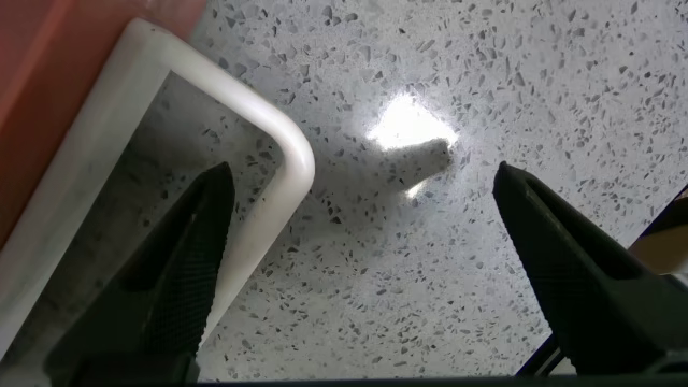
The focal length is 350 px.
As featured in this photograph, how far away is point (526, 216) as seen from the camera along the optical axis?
0.101 metres

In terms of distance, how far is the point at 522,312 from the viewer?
0.177 m

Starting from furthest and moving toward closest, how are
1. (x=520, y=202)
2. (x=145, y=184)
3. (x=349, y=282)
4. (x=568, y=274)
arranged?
(x=349, y=282) → (x=145, y=184) → (x=520, y=202) → (x=568, y=274)

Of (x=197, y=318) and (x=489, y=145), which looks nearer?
(x=197, y=318)

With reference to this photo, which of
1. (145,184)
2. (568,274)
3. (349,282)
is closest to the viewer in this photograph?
(568,274)

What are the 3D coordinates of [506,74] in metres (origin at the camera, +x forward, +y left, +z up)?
(0.137, -0.067, 0.046)

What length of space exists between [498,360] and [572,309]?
12.5cm

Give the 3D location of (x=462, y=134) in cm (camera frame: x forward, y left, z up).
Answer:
(14.1, -5.1, 2.3)

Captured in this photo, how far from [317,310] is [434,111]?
3.90 inches

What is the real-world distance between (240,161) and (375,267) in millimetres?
74

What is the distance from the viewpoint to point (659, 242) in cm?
24.3

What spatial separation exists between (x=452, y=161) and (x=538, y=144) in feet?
0.131

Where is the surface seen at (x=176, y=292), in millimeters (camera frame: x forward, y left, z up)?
(80, 37, -23)

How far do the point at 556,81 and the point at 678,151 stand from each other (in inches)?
3.12

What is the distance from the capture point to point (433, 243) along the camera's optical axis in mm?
155

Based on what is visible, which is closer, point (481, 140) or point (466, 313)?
point (481, 140)

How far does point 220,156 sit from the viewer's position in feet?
0.420

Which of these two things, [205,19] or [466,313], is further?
[466,313]

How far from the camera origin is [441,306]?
16.7 cm

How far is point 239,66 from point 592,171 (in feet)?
0.522

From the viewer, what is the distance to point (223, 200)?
108mm

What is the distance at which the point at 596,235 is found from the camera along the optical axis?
3.27 inches

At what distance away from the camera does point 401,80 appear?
0.428 feet
